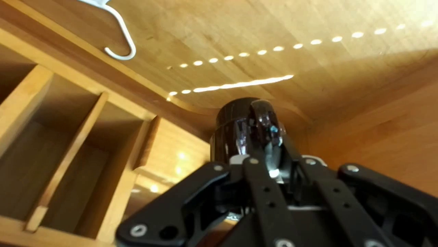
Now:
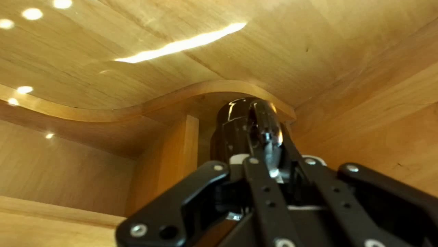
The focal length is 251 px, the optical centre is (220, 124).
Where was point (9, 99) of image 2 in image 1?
[167, 98]
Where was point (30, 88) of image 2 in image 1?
[175, 93]
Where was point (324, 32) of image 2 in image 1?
[332, 83]
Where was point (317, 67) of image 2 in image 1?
[327, 99]
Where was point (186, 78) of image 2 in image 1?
[257, 97]
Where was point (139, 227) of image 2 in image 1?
on the gripper
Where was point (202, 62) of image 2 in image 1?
[267, 90]
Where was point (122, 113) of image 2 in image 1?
[217, 111]
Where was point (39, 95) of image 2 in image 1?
[177, 97]
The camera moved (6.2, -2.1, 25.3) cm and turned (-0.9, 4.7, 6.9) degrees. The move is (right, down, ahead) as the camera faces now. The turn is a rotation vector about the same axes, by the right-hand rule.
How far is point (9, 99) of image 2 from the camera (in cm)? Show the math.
In image 1: (167, 98)
Lens distortion: small
Without the rotation = (167, 98) rotated by (0.9, -4.7, -6.9) degrees = (142, 101)
Shift in x = 142 - 9 = 133 px
Pixels from centre = 142 - 220 = -78 px
Depth = (focal length * move right - pixels from centre * move ahead) / shift = (251 * 6.2 - (-78) * 25.3) / 133 = (1556.2 - (-1973.4)) / 133 = 3529.6 / 133 = 26.5 cm
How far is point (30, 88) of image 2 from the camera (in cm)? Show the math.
In image 1: (175, 93)
Lens distortion: small
Without the rotation = (175, 93) rotated by (0.9, -4.7, -6.9) degrees = (150, 95)
Shift in x = 150 - 30 = 120 px
Pixels from centre = 150 - 220 = -70 px
Depth = (focal length * move right - pixels from centre * move ahead) / shift = (251 * 6.2 - (-70) * 25.3) / 120 = (1556.2 - (-1771)) / 120 = 3327.2 / 120 = 27.7 cm
